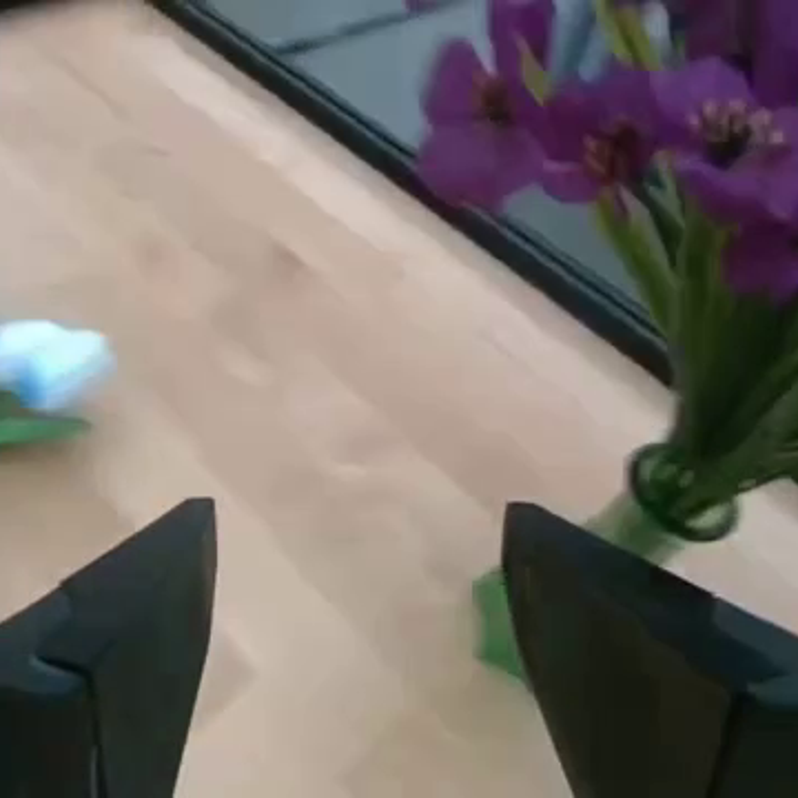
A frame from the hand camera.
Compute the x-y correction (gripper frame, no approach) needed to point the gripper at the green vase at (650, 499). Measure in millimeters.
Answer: 101 right and 53 down
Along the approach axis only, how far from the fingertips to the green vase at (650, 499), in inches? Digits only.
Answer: 4.2
